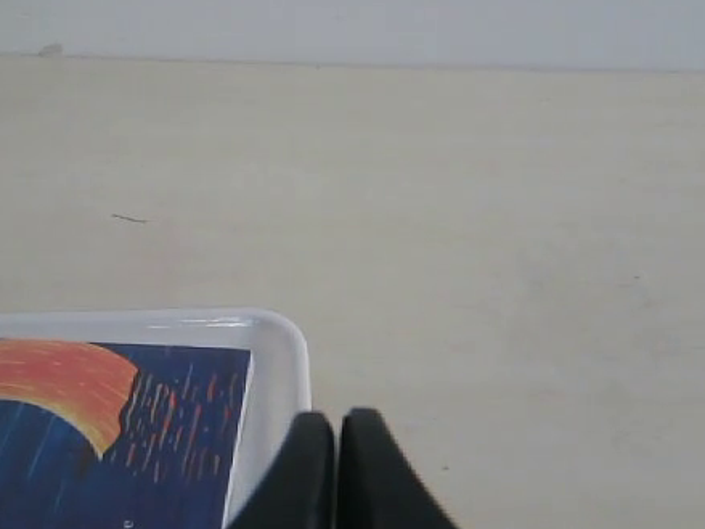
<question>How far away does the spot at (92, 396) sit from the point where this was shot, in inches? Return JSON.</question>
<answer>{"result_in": 13}</answer>
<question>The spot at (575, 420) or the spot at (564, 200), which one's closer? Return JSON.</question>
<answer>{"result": "spot at (575, 420)"}</answer>
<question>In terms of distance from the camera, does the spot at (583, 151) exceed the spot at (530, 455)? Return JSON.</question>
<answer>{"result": true}</answer>
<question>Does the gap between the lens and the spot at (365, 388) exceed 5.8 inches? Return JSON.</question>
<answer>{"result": true}</answer>
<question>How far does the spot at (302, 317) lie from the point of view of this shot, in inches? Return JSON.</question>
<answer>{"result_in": 16}</answer>
